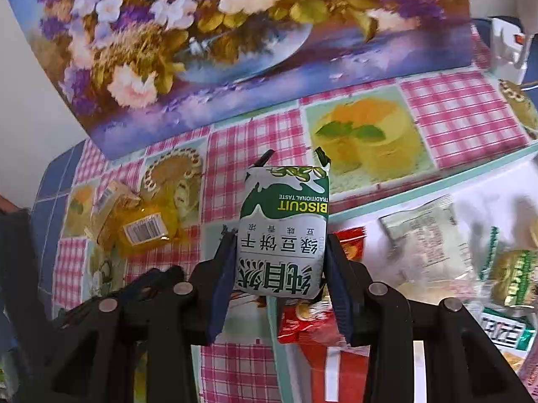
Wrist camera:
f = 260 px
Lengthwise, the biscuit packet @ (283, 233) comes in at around 6.0 centimetres.
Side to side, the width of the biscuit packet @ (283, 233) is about 3.9 centimetres.
